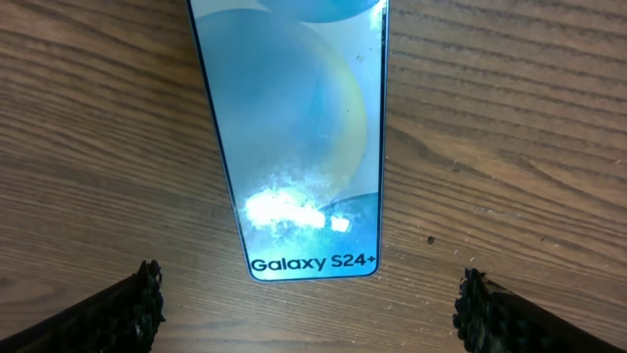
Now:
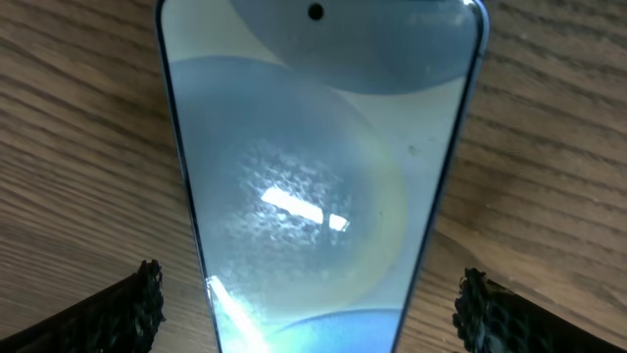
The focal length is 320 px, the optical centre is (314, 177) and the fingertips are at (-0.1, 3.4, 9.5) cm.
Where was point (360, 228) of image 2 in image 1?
[336, 127]
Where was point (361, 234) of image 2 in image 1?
[337, 131]
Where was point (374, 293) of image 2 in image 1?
[355, 182]
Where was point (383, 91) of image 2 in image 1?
[333, 18]
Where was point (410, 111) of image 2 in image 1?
[353, 30]
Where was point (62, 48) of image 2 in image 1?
[120, 23]
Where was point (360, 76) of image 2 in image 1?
[317, 11]
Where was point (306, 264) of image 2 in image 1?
[302, 162]
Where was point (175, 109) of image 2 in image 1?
[202, 59]
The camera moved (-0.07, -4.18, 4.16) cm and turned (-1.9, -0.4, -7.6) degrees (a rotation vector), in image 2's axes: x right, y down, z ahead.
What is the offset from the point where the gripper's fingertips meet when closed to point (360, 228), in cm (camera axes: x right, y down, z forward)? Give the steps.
Same point in image 1: (336, 127)
Lens distortion: small
Without the rotation = (336, 127) rotated by (1.9, 0.4, 7.6) degrees = (346, 120)
Shift in y = 120 − 228 = -108 px
Pixels from centre = 120 − 177 = -57 px
Depth = (focal length × move down − pixels from centre × move ahead) ÷ shift = (320 × (-4.18) − (-57) × 4.16) ÷ (-108) = (-1337.6 − (-237.12)) ÷ (-108) = -1100.48 ÷ (-108) = 10.2 cm
Right of the camera = (x − centre x) × depth ÷ focal length = (360 − 314) × 10.2 ÷ 320 = 1.5 cm
Down from the camera = (y − centre y) × depth ÷ focal length = (228 − 177) × 10.2 ÷ 320 = 1.6 cm
Offset = (right, down, depth) − fingertips = (1.5, 1.6, 10.2) − (-0.1, 3.4, 9.5) = (1.6, -1.8, 0.7) cm
Would the fingertips close on that exact spot? maybe
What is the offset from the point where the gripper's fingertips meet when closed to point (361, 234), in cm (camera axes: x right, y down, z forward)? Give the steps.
Same point in image 1: (337, 131)
Lens distortion: small
Without the rotation = (337, 131) rotated by (1.9, 0.4, 7.6) degrees = (346, 124)
Shift in y = 124 − 234 = -110 px
Pixels from centre = 124 − 177 = -53 px
Depth = (focal length × move down − pixels from centre × move ahead) ÷ shift = (320 × (-4.18) − (-53) × 4.16) ÷ (-110) = (-1337.6 − (-220.48)) ÷ (-110) = -1117.12 ÷ (-110) = 10.2 cm
Right of the camera = (x − centre x) × depth ÷ focal length = (361 − 314) × 10.2 ÷ 320 = 1.5 cm
Down from the camera = (y − centre y) × depth ÷ focal length = (234 − 177) × 10.2 ÷ 320 = 1.8 cm
Offset = (right, down, depth) − fingertips = (1.5, 1.8, 10.2) − (-0.1, 3.4, 9.5) = (1.6, -1.6, 0.7) cm
Would the fingertips close on that exact spot? maybe
